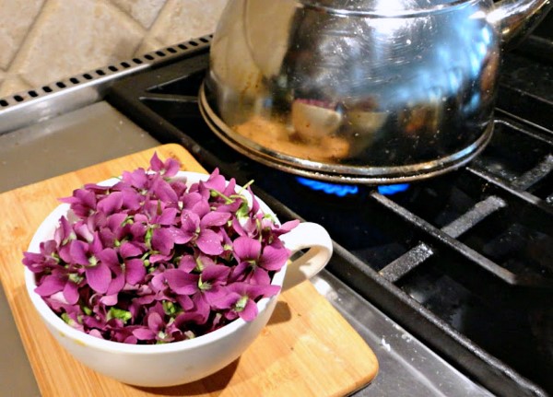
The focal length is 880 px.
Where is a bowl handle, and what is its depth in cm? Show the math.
Pixel: (311, 256)
Edge pixels: (290, 287), (317, 224)
Apparent size = sqrt((317 - 290)^2 + (287 - 224)^2) = 69 px
Real size ≈ 3.4 cm
Distance from the camera = focal length * real size / apparent size = 880 * 3.4 / 69 = 43.4 cm
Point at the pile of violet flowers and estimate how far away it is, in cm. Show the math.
Pixel: (159, 256)
Edge pixels: (25, 265), (281, 243)
Apparent size = sqrt((281 - 25)^2 + (265 - 243)^2) = 257 px
Real size ≈ 11.9 cm
Distance from the camera = focal length * real size / apparent size = 880 * 11.9 / 257 = 40.7 cm
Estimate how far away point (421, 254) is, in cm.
50.4
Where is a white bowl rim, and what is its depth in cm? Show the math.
Pixel: (123, 345)
Edge pixels: (26, 285), (276, 297)
Apparent size = sqrt((276 - 26)^2 + (297 - 285)^2) = 250 px
Real size ≈ 11.2 cm
Distance from the camera = focal length * real size / apparent size = 880 * 11.2 / 250 = 39.4 cm
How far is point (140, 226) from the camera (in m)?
0.41
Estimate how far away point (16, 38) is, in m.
0.67
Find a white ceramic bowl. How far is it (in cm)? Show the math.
Pixel: (182, 351)
Edge pixels: (64, 345), (329, 257)
Apparent size = sqrt((329 - 64)^2 + (345 - 257)^2) = 279 px
Real size ≈ 12.7 cm
Distance from the camera = focal length * real size / apparent size = 880 * 12.7 / 279 = 40.1 cm
